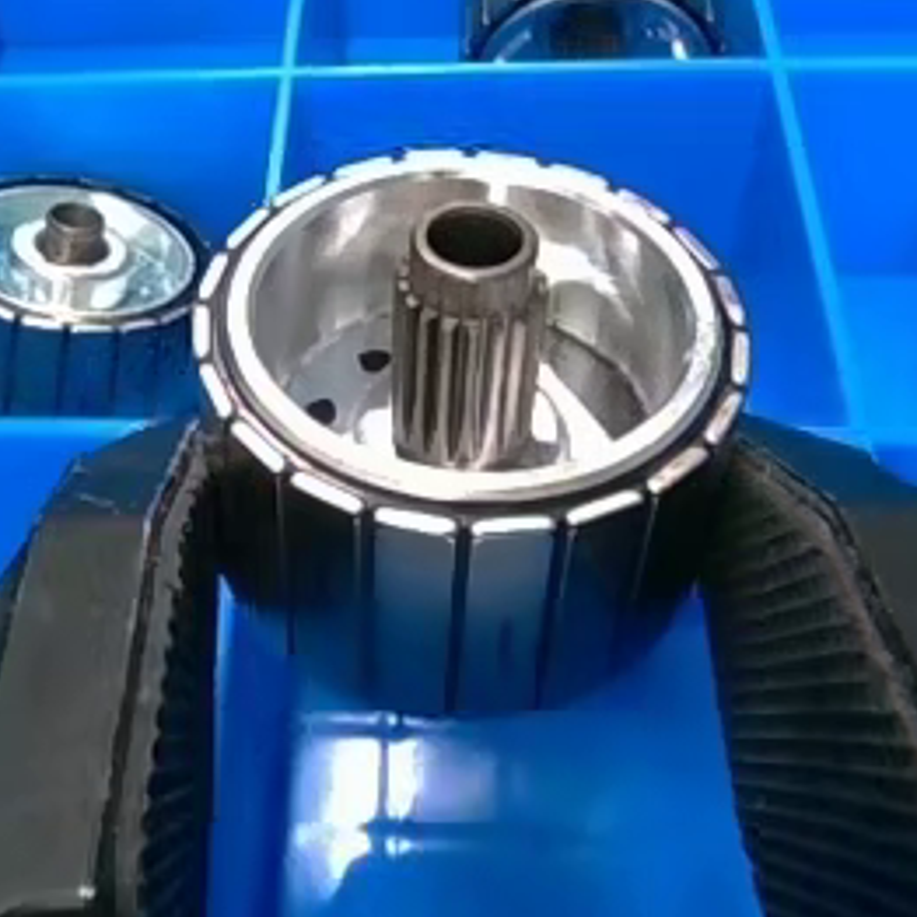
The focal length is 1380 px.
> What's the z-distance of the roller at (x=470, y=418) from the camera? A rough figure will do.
9 centimeters
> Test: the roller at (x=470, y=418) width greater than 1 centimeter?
yes
